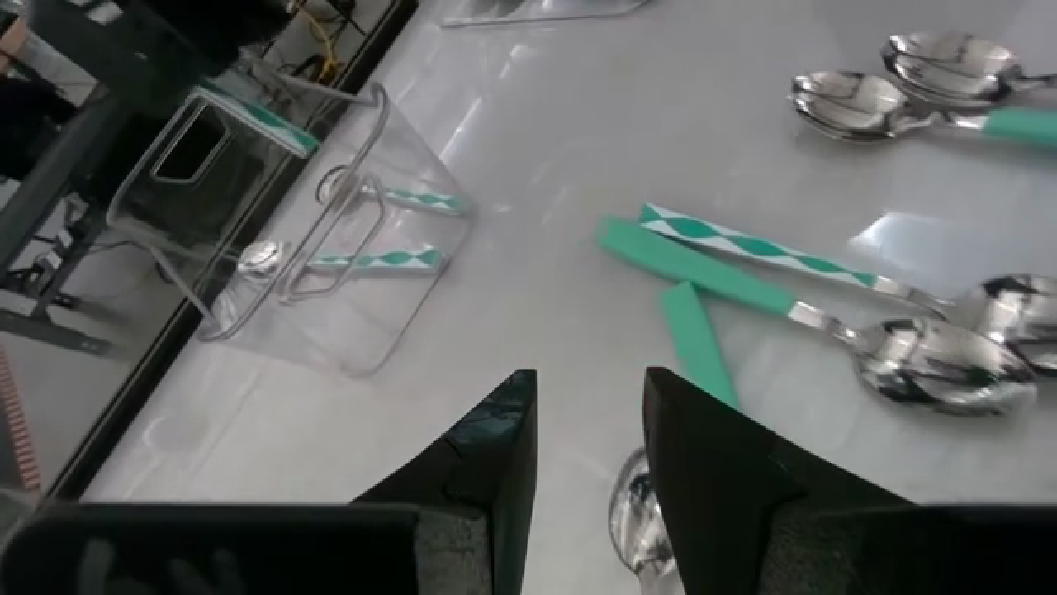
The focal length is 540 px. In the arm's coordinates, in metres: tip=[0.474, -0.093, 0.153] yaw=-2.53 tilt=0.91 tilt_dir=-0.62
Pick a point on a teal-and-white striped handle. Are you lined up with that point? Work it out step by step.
Teal-and-white striped handle: at (677, 225)
Where the gripper would land if lowered vertically: (699, 495)
Offset right in the picture ≈ 0.010 m, ignoring height (the point only appears left of the landing spot because of the viewpoint)
Offset up in the picture ≈ 0.133 m
Picture right, in the arm's axes = (cos(yaw), sin(yaw)) = (cos(-2.53), sin(-2.53)) = (-0.819, -0.574)
Picture up, in the arm's axes = (-sin(yaw), cos(yaw)) = (0.574, -0.819)
Move = offset right × picture right + offset up × picture up = 0.010 × (-0.819, -0.574) + 0.133 × (0.574, -0.819) = (0.068, -0.115) m
Target = tip + move = (0.474, -0.093) + (0.068, -0.115) = (0.542, -0.208) m
Length of the move = √(0.068² + (-0.115)²) = 0.134 m
Lined up (within 0.02 m)? 0.134 ≥ 0.02, so no
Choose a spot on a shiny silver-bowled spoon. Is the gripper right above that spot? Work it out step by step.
Shiny silver-bowled spoon: at (955, 68)
Where the gripper would land if lowered vertically: (699, 495)
Offset right in the picture ≈ 0.142 m
Offset up in the picture ≈ 0.170 m
Picture right, in the arm's axes = (cos(yaw), sin(yaw)) = (cos(-2.53), sin(-2.53)) = (-0.819, -0.574)
Picture up, in the arm's axes = (-sin(yaw), cos(yaw)) = (0.574, -0.819)
Move = offset right × picture right + offset up × picture up = 0.142 × (-0.819, -0.574) + 0.170 × (0.574, -0.819) = (-0.019, -0.221) m
Target = tip + move = (0.474, -0.093) + (-0.019, -0.221) = (0.455, -0.314) m
Length of the move = √((-0.019)² + (-0.221)²) = 0.222 m
Lined up (within 0.02 m)? 0.222 ≥ 0.02, so no
